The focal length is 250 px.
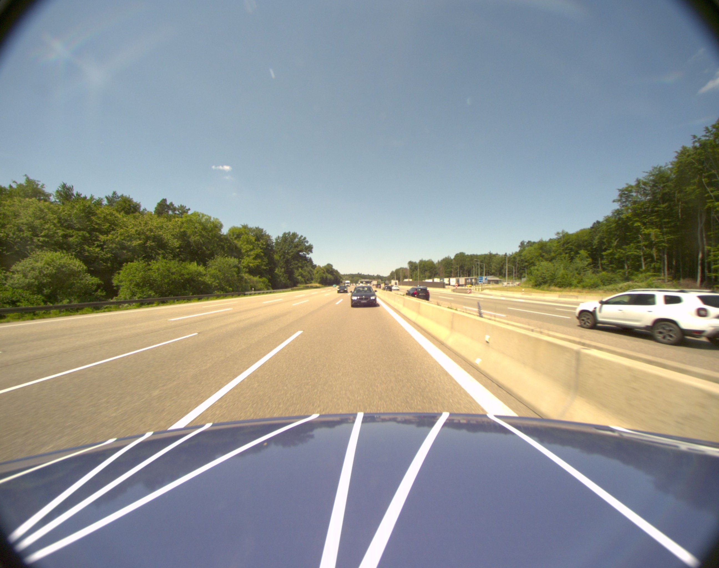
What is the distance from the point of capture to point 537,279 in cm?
6808

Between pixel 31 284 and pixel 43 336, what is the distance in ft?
53.9

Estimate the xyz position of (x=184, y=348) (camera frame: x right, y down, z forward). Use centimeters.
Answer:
(-496, 173, 709)

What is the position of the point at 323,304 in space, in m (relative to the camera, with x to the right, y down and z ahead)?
(-3.12, 1.48, 21.10)

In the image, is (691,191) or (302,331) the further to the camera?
(691,191)

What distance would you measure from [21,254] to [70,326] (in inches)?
1016

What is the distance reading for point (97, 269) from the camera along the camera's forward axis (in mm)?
33830

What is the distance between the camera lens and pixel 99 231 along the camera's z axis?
36.3m

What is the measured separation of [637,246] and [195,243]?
4246 inches

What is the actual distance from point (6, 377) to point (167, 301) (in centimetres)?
2476

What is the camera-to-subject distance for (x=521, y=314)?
1555cm

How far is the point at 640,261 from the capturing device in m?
67.2

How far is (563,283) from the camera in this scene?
56708 millimetres

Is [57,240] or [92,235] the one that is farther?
[92,235]

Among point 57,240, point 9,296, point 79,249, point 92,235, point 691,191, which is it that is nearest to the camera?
point 9,296

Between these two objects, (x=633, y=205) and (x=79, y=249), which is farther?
(x=633, y=205)

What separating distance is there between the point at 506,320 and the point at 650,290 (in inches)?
1737

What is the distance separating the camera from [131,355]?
649cm

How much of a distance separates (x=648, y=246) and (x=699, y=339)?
108m

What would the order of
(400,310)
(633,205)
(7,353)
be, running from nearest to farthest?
(7,353), (400,310), (633,205)

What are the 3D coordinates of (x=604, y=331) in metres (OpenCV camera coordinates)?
(9.80, 1.80, 10.18)

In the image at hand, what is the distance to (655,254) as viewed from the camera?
219 ft

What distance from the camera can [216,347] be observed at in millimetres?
7110
